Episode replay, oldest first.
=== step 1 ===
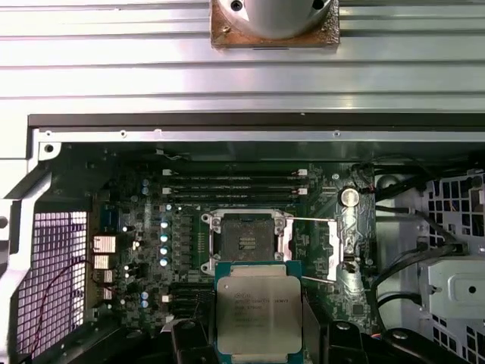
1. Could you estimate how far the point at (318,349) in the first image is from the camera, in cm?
11.4 centimetres
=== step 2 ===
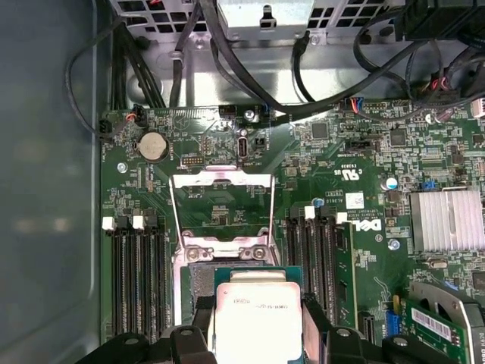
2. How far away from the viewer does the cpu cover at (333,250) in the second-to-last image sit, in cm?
33.1 centimetres
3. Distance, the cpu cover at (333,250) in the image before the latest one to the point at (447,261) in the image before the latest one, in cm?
10.8 centimetres
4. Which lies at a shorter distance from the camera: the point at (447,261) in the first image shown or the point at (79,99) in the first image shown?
The point at (447,261) in the first image shown
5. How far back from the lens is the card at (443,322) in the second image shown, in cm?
15.6 centimetres
